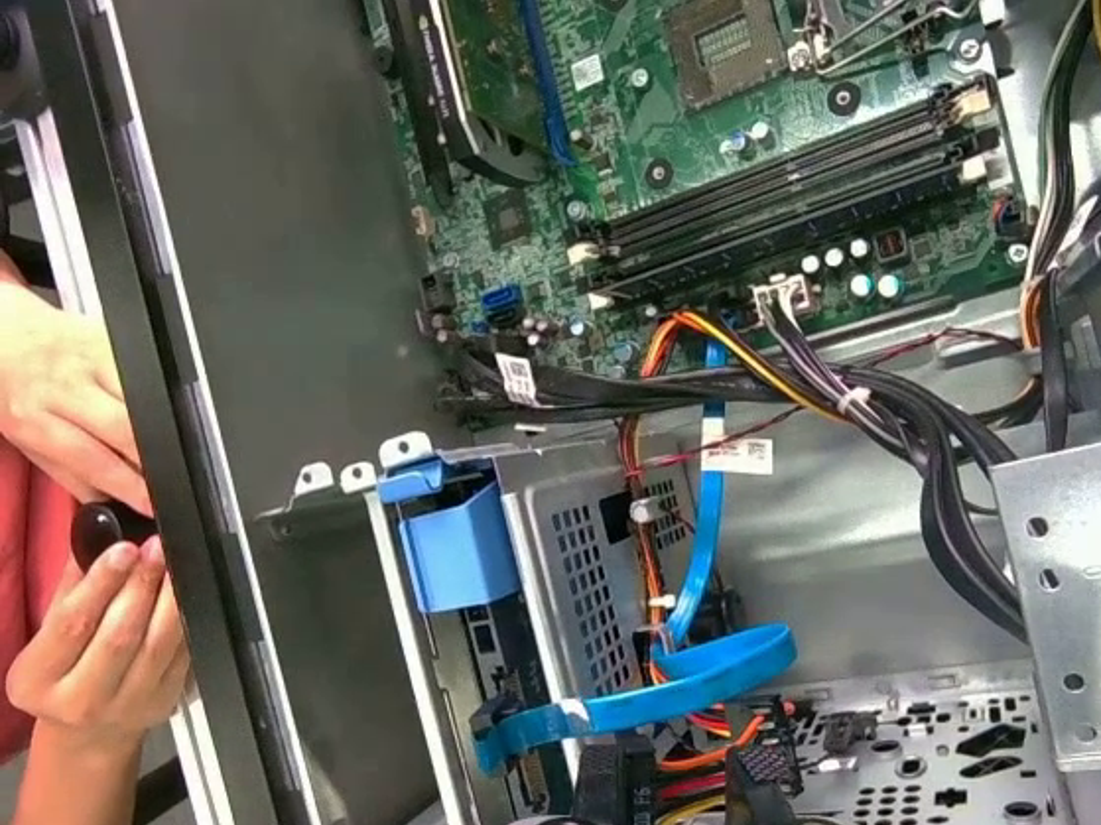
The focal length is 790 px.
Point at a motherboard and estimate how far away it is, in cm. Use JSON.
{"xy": [623, 160], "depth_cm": 32.2}
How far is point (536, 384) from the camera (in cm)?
27.2
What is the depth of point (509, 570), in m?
0.212
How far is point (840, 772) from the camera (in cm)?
26.6
